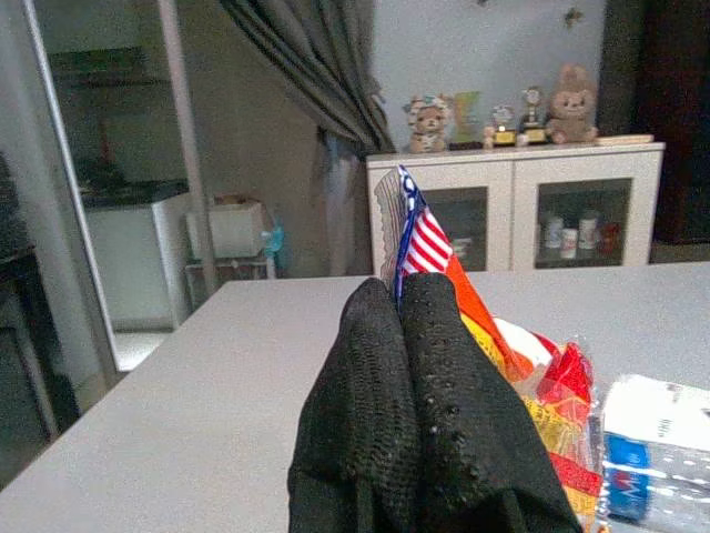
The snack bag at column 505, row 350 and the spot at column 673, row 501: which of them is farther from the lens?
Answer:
spot at column 673, row 501
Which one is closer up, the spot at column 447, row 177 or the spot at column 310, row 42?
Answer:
spot at column 447, row 177
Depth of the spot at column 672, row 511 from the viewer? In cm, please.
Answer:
27.7
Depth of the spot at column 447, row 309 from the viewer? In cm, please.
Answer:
8.0
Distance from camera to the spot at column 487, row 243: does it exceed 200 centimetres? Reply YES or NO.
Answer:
NO
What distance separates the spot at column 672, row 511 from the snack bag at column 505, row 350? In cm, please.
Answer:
25.6
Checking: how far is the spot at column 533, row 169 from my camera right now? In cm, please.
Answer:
108.1
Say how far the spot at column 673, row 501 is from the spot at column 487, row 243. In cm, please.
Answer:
88.6
